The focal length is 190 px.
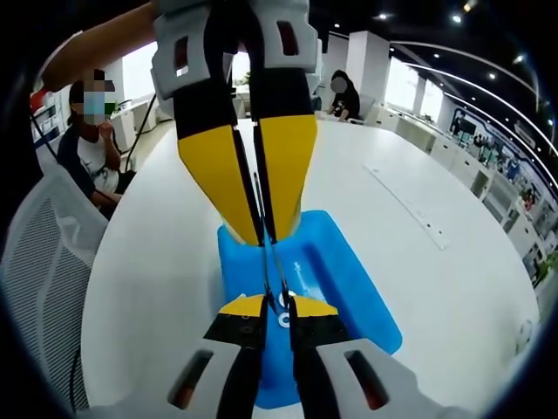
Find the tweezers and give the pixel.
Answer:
[266, 236]

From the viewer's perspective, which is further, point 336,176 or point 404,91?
point 404,91

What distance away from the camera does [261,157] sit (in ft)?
0.208

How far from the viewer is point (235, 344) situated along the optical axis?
5.8cm

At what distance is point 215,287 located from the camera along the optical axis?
0.591ft

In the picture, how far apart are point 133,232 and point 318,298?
0.276m

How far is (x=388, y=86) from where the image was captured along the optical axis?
3.163 metres

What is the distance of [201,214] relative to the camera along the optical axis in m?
0.262

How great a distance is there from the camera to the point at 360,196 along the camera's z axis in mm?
329

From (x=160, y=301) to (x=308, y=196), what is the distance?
0.270 metres

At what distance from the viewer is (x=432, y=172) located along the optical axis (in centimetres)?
50.7

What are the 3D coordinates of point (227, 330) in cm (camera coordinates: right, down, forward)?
(-2.3, 5.0, 6.6)

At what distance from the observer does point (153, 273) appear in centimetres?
17.7

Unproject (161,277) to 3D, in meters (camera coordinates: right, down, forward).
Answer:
(-0.141, 0.076, 0.177)

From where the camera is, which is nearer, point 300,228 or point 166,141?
point 300,228

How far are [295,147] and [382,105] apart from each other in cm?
376.9

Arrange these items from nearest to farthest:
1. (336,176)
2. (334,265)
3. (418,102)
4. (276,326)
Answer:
1. (276,326)
2. (334,265)
3. (336,176)
4. (418,102)

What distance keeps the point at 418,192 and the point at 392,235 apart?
22.6 cm
